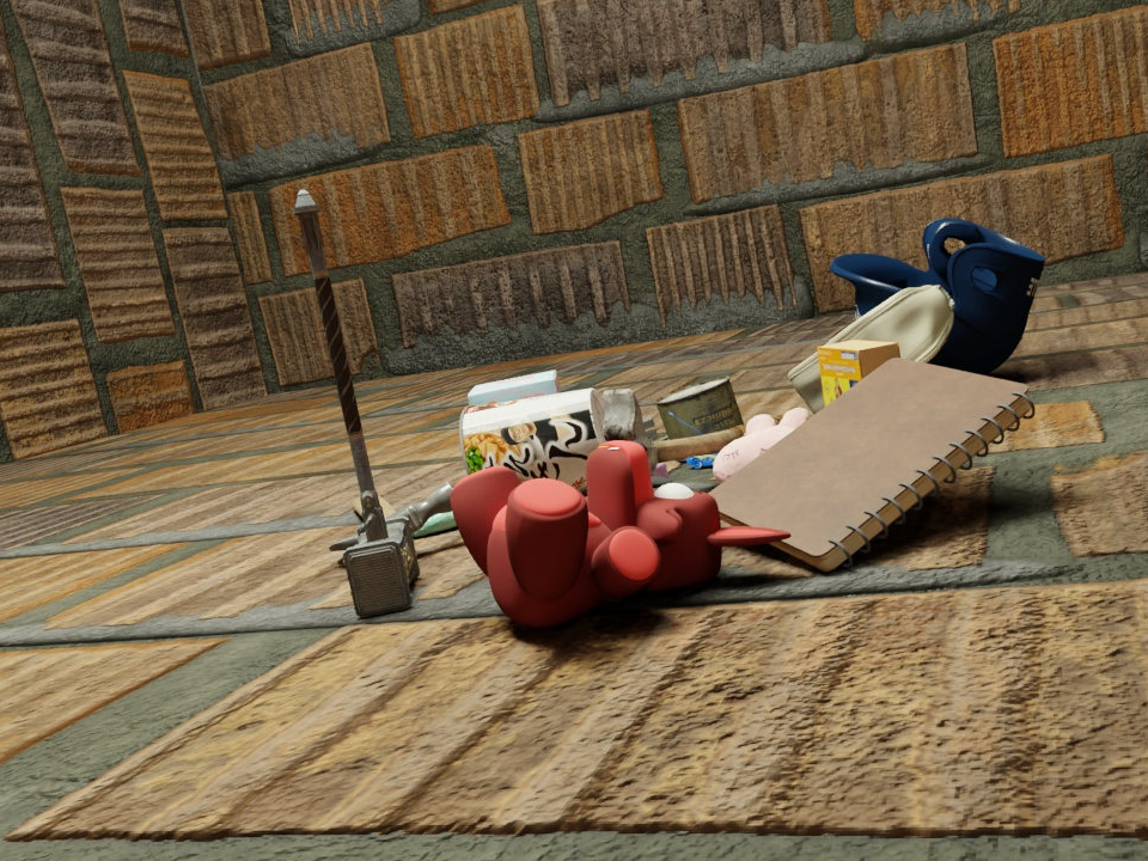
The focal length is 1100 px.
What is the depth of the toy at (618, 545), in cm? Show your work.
Opposite edges: (504, 613), (787, 532)
Actual size across the view: about 20.7 cm
Size in the image = sqrt((787 - 504)^2 + (613 - 532)^2) = 294 px
Depth = focal length * actual size / size in the image = 1100 * 20.7 / 294 = 77.4 cm
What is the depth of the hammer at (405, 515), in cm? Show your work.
Opposite edges: (331, 550), (452, 484)
Actual size across the view: about 14.3 cm
Size in the image = sqrt((452 - 331)^2 + (550 - 484)^2) = 138 px
Depth = focal length * actual size / size in the image = 1100 * 14.3 / 138 = 114.0 cm
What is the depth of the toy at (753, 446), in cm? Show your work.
Opposite edges: (713, 476), (806, 407)
Actual size across the view: about 11.1 cm
Size in the image = sqrt((806 - 713)^2 + (476 - 407)^2) = 116 px
Depth = focal length * actual size / size in the image = 1100 * 11.1 / 116 = 105.3 cm
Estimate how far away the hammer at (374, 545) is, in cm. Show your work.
Opposite edges: (317, 207), (363, 619)
Actual size across the view: about 32.4 cm
Size in the image = sqrt((363 - 317)^2 + (619 - 207)^2) = 415 px
Depth = focal length * actual size / size in the image = 1100 * 32.4 / 415 = 85.9 cm
